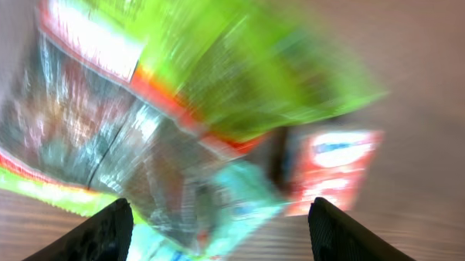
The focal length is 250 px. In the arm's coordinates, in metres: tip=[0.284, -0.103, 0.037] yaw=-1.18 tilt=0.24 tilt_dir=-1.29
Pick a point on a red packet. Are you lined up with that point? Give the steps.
Red packet: at (334, 157)
Where the gripper would land: (198, 139)
Error right in the image ≈ 0.095 m
Error up in the image ≈ -0.028 m
Image right, in the arm's axes = (cos(yaw), sin(yaw)) = (cos(-1.18), sin(-1.18)) = (0.381, -0.925)
Image up, in the arm's axes = (-sin(yaw), cos(yaw)) = (0.925, 0.381)
Move = error right · image right + error up · image up = 0.095 · (0.381, -0.925) + (-0.028) · (0.925, 0.381) = (0.010, -0.099) m
New position = tip + move = (0.284, -0.103) + (0.010, -0.099) = (0.294, -0.202) m
Distance to move = √(0.010² + (-0.099)²) = 0.100 m
Lined up (within 0.02 m)? 0.100 ≥ 0.02, so no
